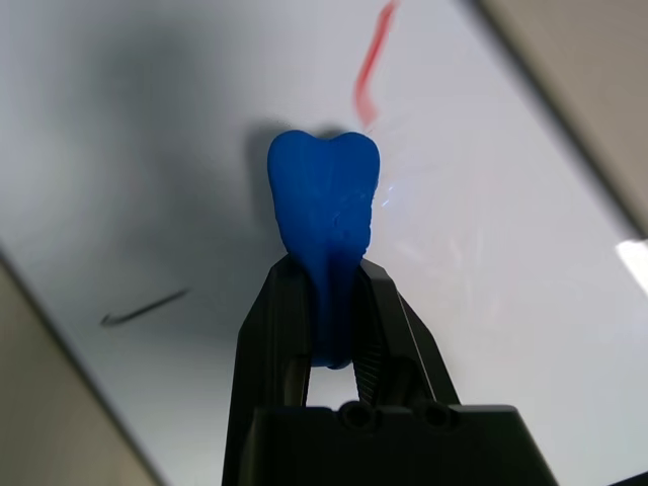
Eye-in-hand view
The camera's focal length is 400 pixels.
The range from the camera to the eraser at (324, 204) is 12.4 cm.
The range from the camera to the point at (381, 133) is 16.2 cm.
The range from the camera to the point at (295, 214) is 12.2 cm.
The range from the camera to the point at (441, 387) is 8.3 cm.
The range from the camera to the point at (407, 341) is 9.3 cm.
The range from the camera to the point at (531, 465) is 6.1 cm.
